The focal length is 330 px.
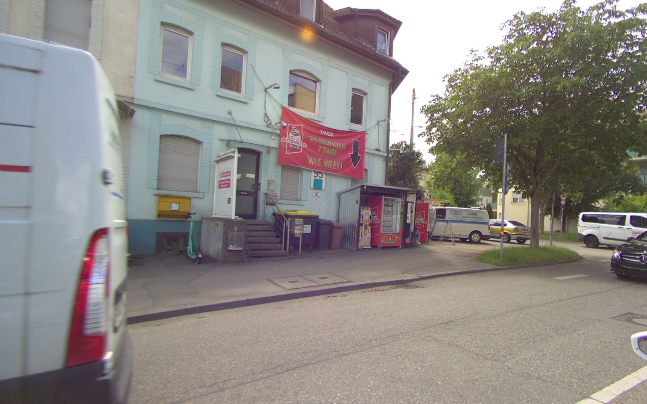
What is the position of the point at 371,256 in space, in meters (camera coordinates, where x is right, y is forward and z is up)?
(1.47, 10.63, -1.59)

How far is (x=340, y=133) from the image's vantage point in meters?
13.1

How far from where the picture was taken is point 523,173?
15.6 meters

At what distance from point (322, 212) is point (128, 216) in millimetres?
11100

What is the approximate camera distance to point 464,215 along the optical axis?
749 inches

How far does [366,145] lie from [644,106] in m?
8.70

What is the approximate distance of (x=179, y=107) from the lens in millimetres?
1891

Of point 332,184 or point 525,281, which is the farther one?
point 332,184

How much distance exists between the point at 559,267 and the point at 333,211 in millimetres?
7725

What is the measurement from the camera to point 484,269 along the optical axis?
9882 mm

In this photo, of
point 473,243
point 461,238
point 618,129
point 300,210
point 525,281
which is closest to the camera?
point 525,281

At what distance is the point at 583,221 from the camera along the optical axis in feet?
63.4

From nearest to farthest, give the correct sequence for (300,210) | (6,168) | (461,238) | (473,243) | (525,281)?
(6,168) < (525,281) < (300,210) < (473,243) < (461,238)

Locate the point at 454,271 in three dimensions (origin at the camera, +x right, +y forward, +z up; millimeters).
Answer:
(3566, 9246, -1791)

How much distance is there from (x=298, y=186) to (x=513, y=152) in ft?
32.6

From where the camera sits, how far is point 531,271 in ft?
31.1

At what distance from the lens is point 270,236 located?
10388 millimetres

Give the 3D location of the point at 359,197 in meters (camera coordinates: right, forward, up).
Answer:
(1.42, 13.85, 0.29)

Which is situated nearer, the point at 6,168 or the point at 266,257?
the point at 6,168

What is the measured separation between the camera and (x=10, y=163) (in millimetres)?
1459

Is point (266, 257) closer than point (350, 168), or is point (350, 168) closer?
point (266, 257)

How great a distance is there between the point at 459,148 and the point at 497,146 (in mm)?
2390

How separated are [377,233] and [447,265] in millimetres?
3435
